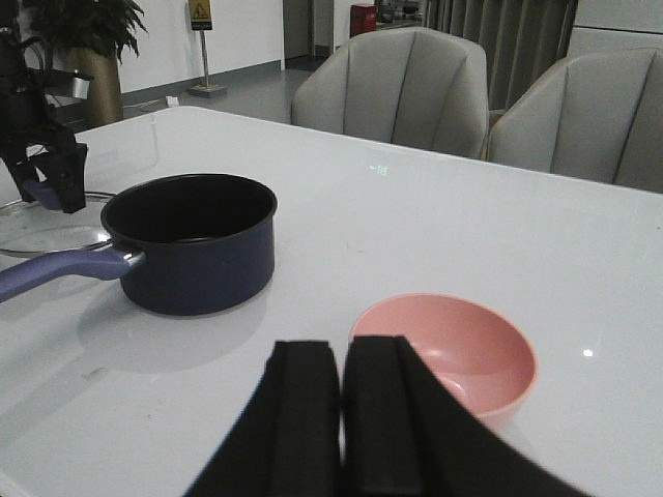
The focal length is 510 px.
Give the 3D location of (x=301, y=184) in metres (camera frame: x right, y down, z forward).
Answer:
(-0.041, -0.081, 0.797)

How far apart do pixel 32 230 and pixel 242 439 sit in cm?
63.1

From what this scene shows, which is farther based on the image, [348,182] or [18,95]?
[348,182]

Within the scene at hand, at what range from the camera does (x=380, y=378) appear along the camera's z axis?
9.7cm

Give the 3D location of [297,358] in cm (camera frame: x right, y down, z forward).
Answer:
(-0.6, 2.4, 10.1)

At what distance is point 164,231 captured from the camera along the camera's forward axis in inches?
23.16

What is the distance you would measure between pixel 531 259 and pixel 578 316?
109 mm

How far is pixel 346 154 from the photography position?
36.40 inches

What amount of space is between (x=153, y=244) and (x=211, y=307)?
0.274 feet

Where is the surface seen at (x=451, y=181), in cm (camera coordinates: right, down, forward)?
(19.6, -8.8, 81.7)

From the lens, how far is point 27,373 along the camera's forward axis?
0.425 meters

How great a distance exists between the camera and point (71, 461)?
1.150 feet

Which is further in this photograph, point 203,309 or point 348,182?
point 348,182

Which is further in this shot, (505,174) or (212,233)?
(505,174)

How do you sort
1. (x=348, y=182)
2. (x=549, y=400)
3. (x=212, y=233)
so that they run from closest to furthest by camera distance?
(x=549, y=400)
(x=212, y=233)
(x=348, y=182)

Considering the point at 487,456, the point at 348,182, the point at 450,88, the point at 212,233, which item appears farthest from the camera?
the point at 450,88

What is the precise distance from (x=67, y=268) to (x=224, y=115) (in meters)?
0.798

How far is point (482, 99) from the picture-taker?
3.587ft

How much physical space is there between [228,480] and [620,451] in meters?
0.386

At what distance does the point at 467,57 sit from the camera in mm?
1145

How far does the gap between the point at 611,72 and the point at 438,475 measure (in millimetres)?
1168

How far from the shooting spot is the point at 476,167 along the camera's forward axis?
2.862 ft

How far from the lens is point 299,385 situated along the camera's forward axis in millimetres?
92
